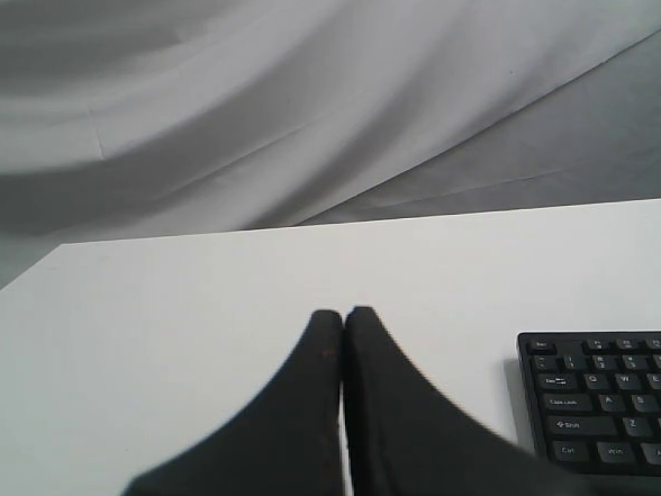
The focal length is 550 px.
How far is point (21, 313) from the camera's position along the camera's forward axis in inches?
23.35

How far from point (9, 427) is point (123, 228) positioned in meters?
0.729

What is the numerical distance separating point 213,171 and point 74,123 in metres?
0.259

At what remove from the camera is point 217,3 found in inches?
37.02

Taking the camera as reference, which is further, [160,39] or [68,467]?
[160,39]

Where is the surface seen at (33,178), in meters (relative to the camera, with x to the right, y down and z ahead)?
(-0.560, -0.132, 1.055)

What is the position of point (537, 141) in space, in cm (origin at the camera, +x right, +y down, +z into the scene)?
(39.9, -20.5, 105.5)

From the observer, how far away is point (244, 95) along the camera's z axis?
100.2cm

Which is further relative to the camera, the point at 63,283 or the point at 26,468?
the point at 63,283

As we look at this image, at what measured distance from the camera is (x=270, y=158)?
3.536 ft

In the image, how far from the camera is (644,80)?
0.979 metres

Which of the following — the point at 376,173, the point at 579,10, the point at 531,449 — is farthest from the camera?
the point at 376,173

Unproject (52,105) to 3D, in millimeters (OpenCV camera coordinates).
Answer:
(-502, -259, 1005)

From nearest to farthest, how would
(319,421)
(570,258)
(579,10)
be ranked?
(319,421)
(570,258)
(579,10)

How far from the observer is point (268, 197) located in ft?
3.646

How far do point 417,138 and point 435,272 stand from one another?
22.62 inches

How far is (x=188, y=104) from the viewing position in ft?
3.300

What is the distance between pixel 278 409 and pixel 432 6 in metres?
0.982

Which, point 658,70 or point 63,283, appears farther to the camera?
point 658,70

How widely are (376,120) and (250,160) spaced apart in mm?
256

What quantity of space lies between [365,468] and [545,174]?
1.110 metres

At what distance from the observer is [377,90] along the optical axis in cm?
101.0

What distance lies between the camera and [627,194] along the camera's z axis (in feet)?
3.562
